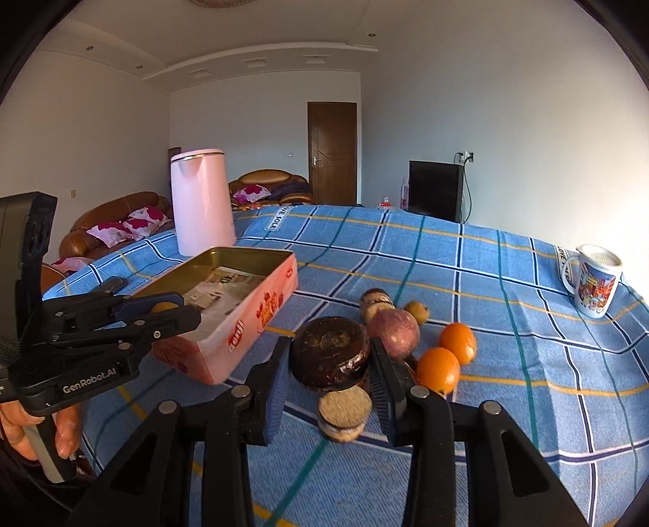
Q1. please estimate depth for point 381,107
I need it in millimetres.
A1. 2798 mm.

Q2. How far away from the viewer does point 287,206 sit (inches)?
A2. 22.6 in.

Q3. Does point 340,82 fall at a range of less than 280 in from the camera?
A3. Yes.

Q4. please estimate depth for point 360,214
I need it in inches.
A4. 19.6 in.

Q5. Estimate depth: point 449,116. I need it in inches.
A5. 58.7 in.

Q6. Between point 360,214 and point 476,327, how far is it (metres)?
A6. 0.332 m.

